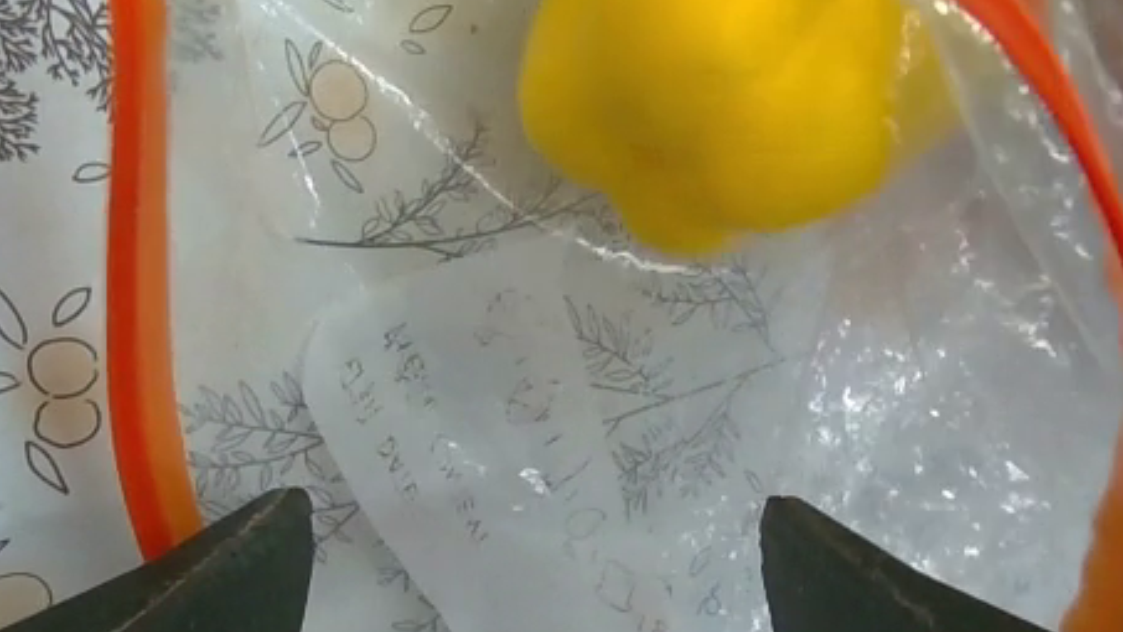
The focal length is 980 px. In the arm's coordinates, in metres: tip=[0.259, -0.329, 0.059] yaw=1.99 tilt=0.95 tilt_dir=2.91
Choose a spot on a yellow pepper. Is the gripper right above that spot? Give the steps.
Yellow pepper: pixel (725, 80)
Spot straight below the gripper: (401, 470)
Gap right in the picture ≈ 0.024 m
Gap up in the picture ≈ 0.065 m
Picture right, in the arm's axes = (cos(yaw), sin(yaw)) = (cos(1.99), sin(1.99)) = (-0.407, 0.913)
Picture up, in the arm's axes = (-sin(yaw), cos(yaw)) = (-0.913, -0.407)
Move = gap right · picture right + gap up · picture up = 0.024 · (-0.407, 0.913) + 0.065 · (-0.913, -0.407) = (-0.069, -0.005) m
Target = tip + move = (0.259, -0.329) + (-0.069, -0.005) = (0.190, -0.334) m
Length of the move = √((-0.069)² + (-0.005)²) = 0.069 m
Lined up (within 0.02 m)? 0.069 ≥ 0.02, so no
